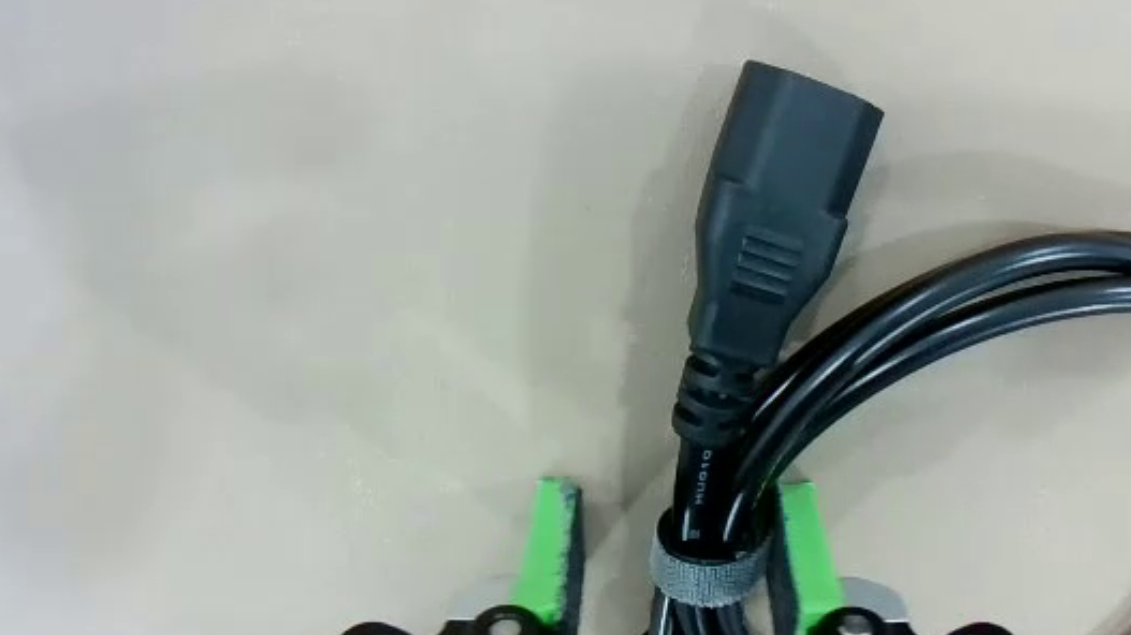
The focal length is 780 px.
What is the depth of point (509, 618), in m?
0.105
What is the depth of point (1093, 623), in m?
0.170
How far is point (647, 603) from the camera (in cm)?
16.6
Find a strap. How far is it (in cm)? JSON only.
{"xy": [704, 571], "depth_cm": 13.6}
